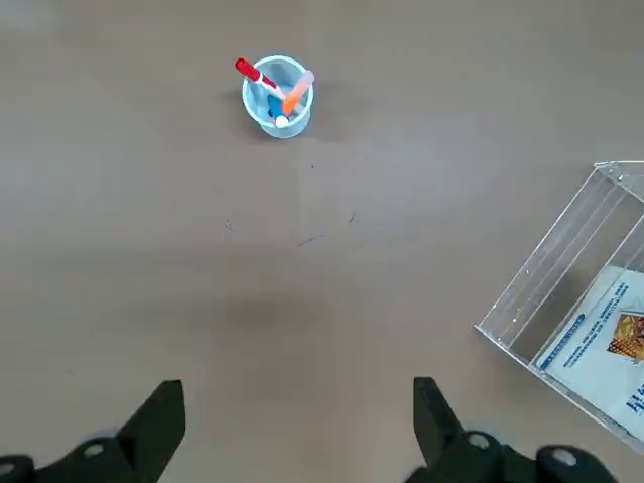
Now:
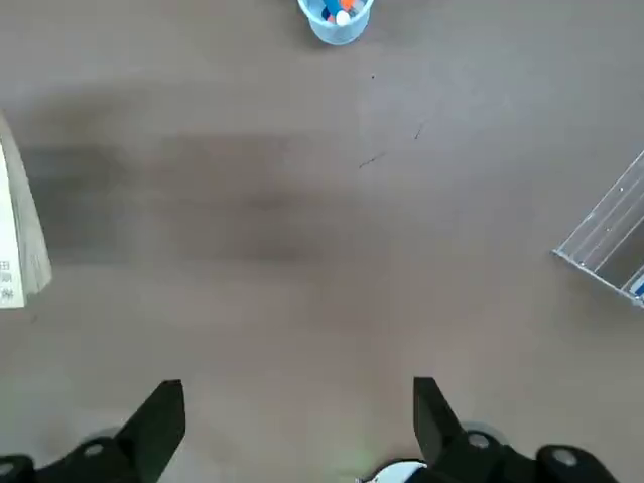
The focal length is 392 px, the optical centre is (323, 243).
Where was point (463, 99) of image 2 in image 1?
[390, 190]
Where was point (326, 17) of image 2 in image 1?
[270, 117]
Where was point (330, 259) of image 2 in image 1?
[268, 331]
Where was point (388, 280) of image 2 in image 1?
[324, 352]
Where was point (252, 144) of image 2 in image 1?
[199, 220]
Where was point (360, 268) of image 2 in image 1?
[297, 340]
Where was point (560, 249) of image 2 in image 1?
[480, 325]
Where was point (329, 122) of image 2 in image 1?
[272, 204]
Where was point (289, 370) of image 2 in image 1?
[224, 445]
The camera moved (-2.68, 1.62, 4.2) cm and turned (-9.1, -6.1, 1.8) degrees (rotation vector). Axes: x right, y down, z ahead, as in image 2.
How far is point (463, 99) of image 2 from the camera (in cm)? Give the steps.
Same point in image 1: (390, 190)
Lens distortion: small
With the camera's turn undone = (390, 190) rotated by (9.1, 6.1, -1.8) degrees = (434, 119)
Parallax in x = 434 - 463 = -29 px
Pixels from centre = 434 - 323 = 111 px
Depth = (focal length * move right - pixels from centre * move ahead) / parallax = (392 * (-2.68) - 111 * 4.2) / (-29) = (-1050.56 - 466.2) / (-29) = -1516.76 / (-29) = 52.3 cm
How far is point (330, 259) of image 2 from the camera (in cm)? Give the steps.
Same point in image 1: (268, 331)
Lens distortion: small
With the camera's turn undone = (268, 331) rotated by (9.1, 6.1, -1.8) degrees = (313, 268)
Parallax in x = 313 - 330 = -17 px
Pixels from centre = 313 - 323 = -10 px
Depth = (focal length * move right - pixels from centre * move ahead) / parallax = (392 * (-2.68) - (-10) * 4.2) / (-17) = (-1050.56 - (-42)) / (-17) = -1008.56 / (-17) = 59.3 cm
